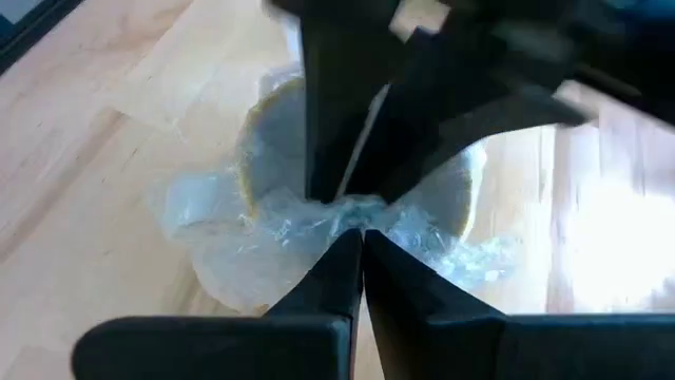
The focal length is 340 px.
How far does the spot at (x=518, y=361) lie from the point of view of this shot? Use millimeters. 37 millimetres
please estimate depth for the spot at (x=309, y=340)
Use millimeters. 35 millimetres
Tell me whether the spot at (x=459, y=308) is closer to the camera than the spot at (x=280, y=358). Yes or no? No
